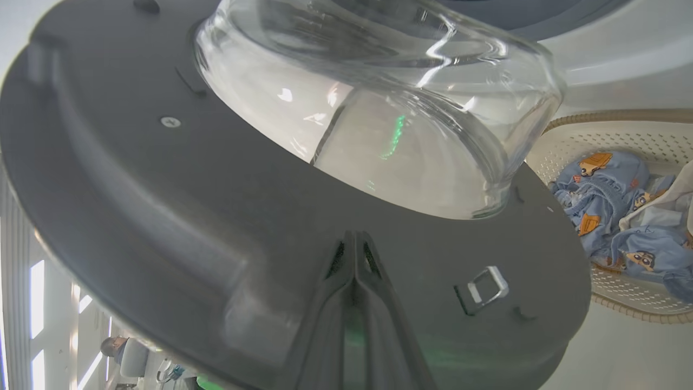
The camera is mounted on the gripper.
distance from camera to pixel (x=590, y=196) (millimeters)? The camera is 402 millimeters from pixel (x=590, y=196).
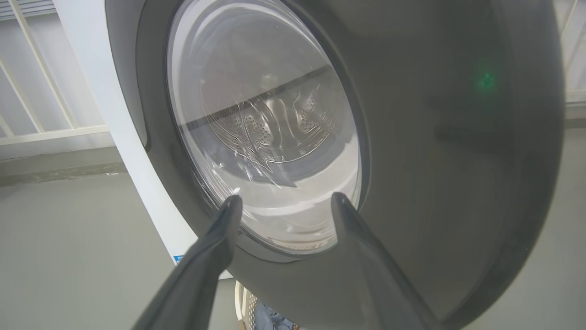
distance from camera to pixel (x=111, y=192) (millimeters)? The camera is 974 millimeters from pixel (x=111, y=192).
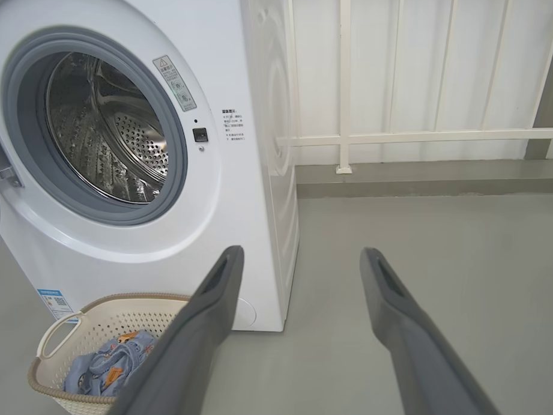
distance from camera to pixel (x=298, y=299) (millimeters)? The camera is 763 millimeters from pixel (x=298, y=299).
